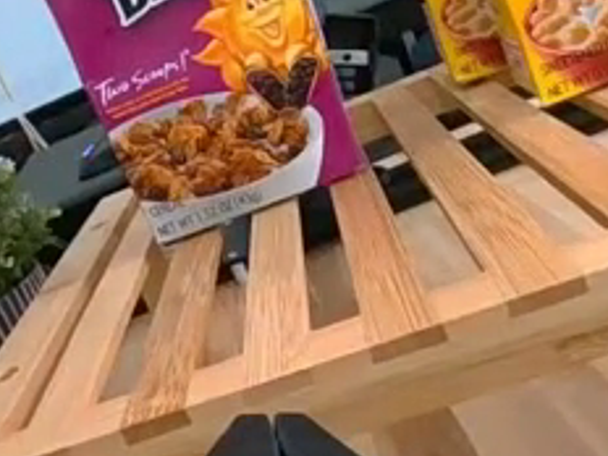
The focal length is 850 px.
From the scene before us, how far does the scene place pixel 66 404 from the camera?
18.8 cm

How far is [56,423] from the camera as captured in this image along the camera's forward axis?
180mm

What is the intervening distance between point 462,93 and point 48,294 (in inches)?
6.55

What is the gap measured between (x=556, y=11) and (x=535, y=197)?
8.1 centimetres

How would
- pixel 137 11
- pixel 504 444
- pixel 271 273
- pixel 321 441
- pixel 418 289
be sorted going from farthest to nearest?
1. pixel 504 444
2. pixel 137 11
3. pixel 271 273
4. pixel 418 289
5. pixel 321 441

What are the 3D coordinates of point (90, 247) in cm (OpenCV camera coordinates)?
(-8.2, 0.7, 31.8)

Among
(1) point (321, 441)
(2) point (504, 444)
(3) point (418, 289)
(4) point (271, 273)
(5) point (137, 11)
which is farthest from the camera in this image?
(2) point (504, 444)

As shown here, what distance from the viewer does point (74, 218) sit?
3.538ft

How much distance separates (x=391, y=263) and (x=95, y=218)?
197 mm

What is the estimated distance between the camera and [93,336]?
0.221 meters

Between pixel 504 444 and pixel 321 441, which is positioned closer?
pixel 321 441

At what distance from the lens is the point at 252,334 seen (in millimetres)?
190

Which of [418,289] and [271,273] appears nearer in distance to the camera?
[418,289]

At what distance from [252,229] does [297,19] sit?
0.063 m

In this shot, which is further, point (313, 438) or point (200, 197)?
point (200, 197)

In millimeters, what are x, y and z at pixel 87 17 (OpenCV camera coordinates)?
(-66, -63, 256)

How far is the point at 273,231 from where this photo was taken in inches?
9.78

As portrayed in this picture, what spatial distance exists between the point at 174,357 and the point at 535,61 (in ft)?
0.476

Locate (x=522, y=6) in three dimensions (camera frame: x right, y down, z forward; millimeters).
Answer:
(62, -63, 263)

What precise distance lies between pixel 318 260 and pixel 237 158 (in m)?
0.061

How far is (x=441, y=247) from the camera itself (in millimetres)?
206

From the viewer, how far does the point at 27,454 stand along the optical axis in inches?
6.75

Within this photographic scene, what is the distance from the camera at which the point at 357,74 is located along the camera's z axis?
0.593 metres
